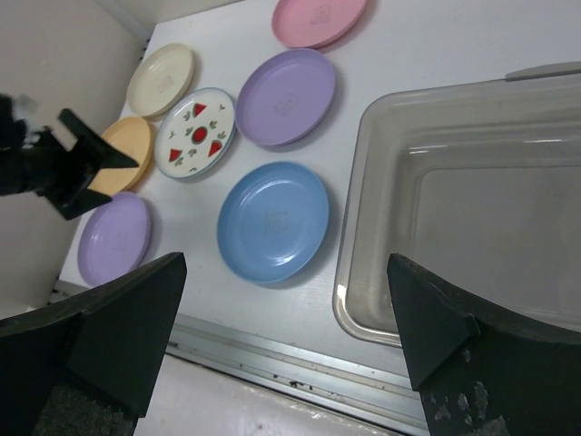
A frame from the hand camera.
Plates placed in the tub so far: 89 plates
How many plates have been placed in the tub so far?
So far, 89 plates have been placed in the tub.
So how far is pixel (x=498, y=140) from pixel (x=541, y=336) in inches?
18.5
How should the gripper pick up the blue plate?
Grip it gently by the rim
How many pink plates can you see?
Just one
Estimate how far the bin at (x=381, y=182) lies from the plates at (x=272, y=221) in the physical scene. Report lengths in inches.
7.3
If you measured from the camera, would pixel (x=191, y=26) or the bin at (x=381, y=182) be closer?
bin at (x=381, y=182)
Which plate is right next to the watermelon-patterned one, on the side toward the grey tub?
The larger purple plate is next to it.
